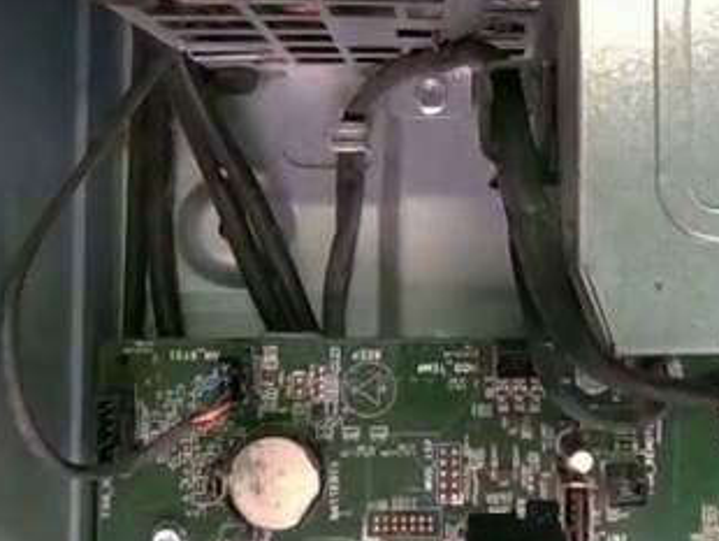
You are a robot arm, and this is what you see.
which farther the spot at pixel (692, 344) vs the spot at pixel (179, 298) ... the spot at pixel (179, 298)
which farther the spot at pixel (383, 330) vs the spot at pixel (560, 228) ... the spot at pixel (383, 330)
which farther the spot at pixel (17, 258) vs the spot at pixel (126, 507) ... the spot at pixel (126, 507)
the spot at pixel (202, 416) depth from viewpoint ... 19.3 centimeters
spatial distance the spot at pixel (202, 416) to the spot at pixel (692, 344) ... 10.4 centimeters
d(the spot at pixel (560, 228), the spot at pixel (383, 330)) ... 9.3 centimeters
